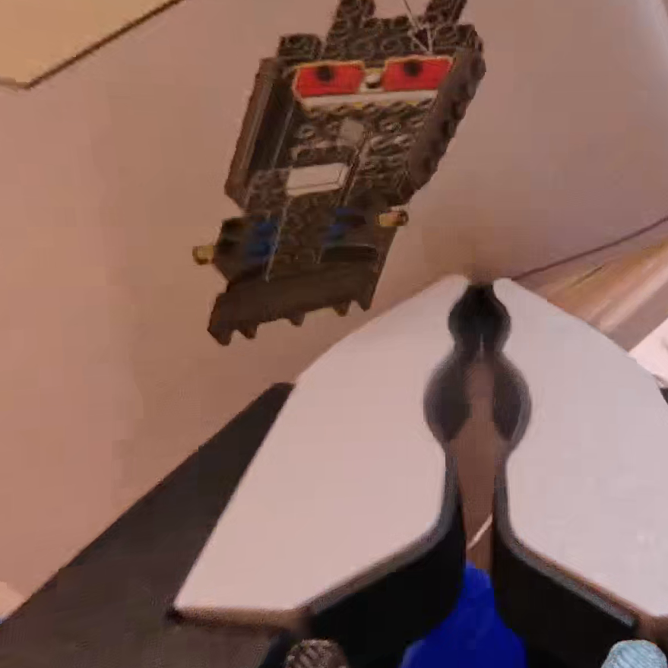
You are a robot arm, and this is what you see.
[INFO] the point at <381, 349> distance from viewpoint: 4 inches
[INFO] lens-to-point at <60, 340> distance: 5 inches
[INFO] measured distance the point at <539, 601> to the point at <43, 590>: 2 inches
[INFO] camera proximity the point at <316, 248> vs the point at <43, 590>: the point at <43, 590>
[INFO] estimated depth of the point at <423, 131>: 4 inches
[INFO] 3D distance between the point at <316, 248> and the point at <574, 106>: 2 inches
